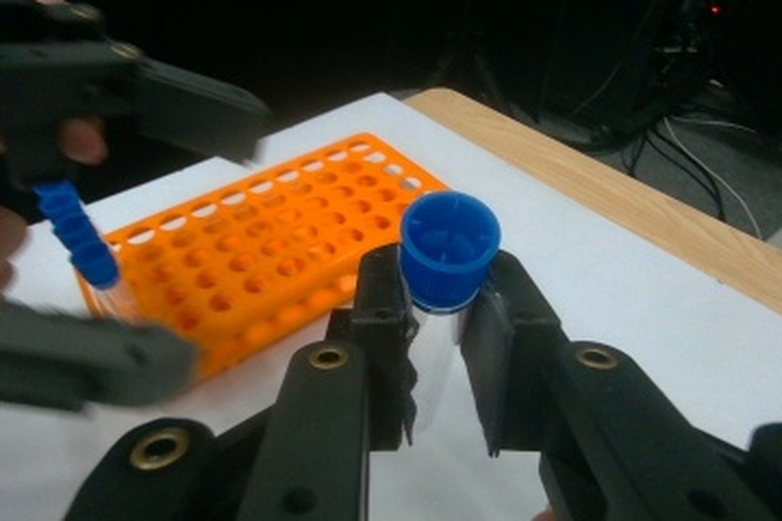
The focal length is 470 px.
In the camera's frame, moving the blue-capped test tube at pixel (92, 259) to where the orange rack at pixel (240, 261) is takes 36 millimeters to the right, 1 millimeter down and 96 millimeters forward.
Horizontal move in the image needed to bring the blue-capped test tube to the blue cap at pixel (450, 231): right.
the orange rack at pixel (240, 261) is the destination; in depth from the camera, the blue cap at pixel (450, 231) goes farther
